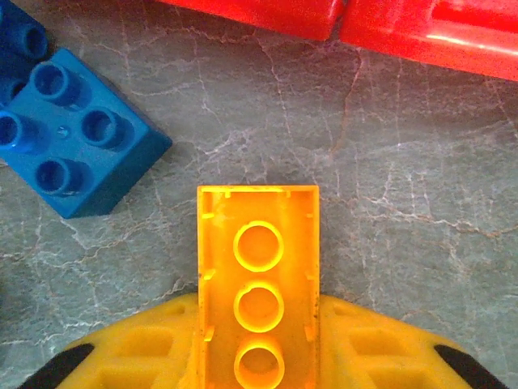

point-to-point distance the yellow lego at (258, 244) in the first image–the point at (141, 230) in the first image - 3.8 cm
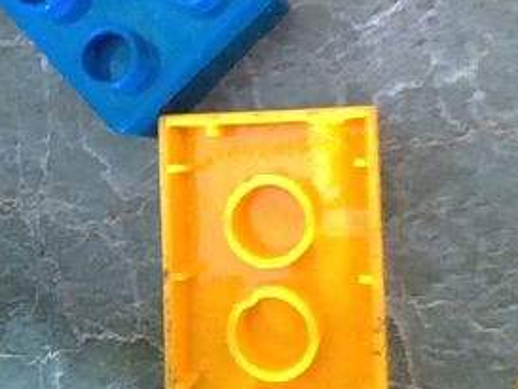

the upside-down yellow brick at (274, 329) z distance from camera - 11.1 cm
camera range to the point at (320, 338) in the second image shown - 10.7 cm
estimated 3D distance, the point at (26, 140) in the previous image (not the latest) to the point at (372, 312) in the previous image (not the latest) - 9.4 cm
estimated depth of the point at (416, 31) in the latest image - 11.5 cm
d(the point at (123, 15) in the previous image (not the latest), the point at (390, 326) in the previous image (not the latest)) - 11.6 cm
